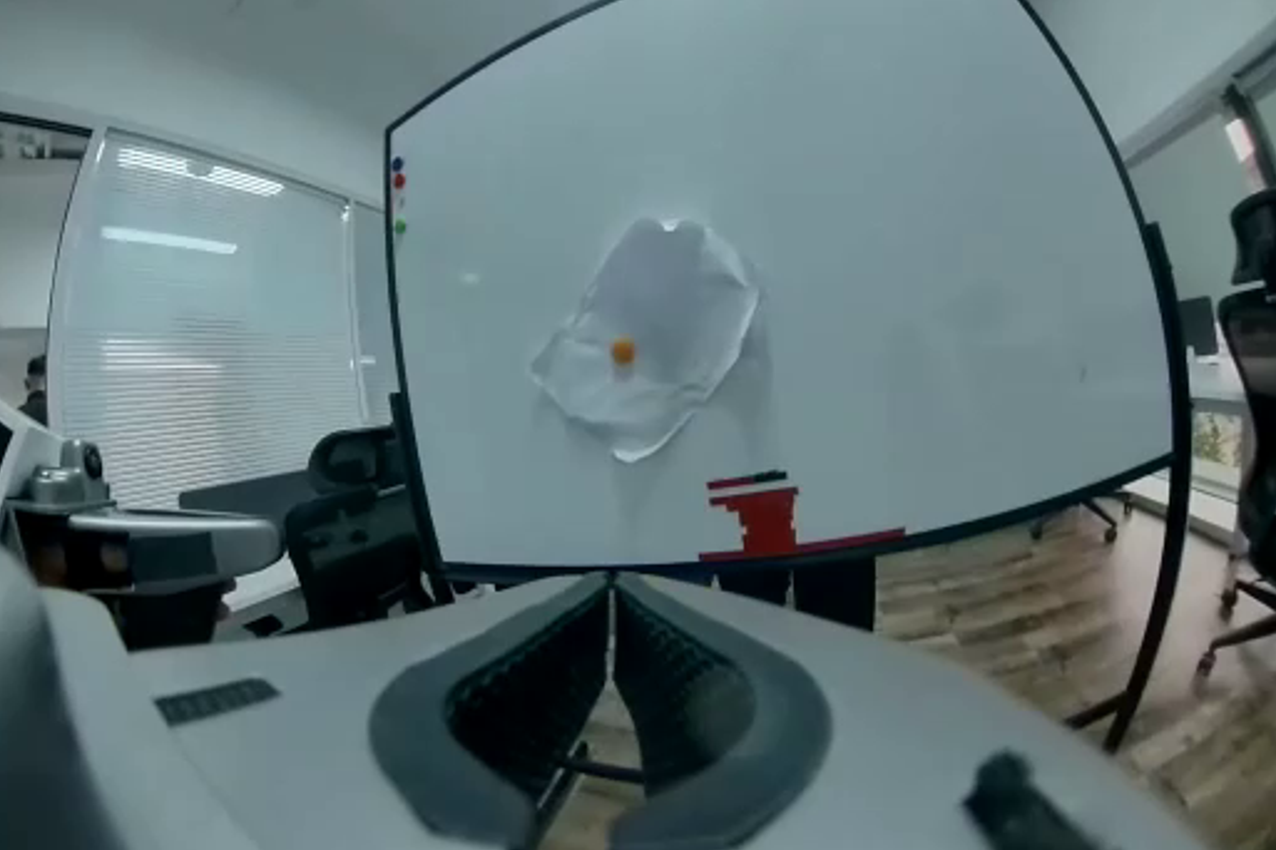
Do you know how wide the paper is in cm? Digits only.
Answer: 29.3
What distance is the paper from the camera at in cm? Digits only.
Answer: 46.0
